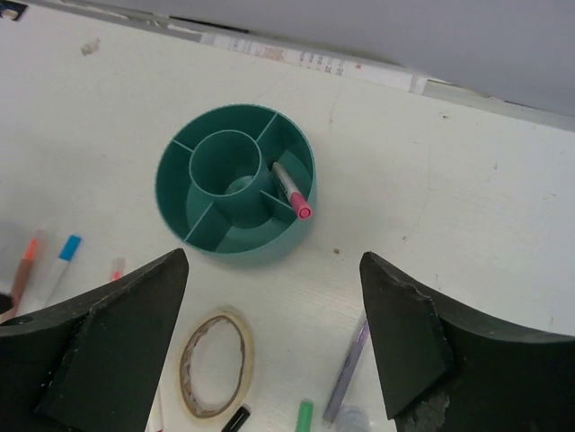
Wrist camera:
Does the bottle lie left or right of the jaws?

Right for the bottle.

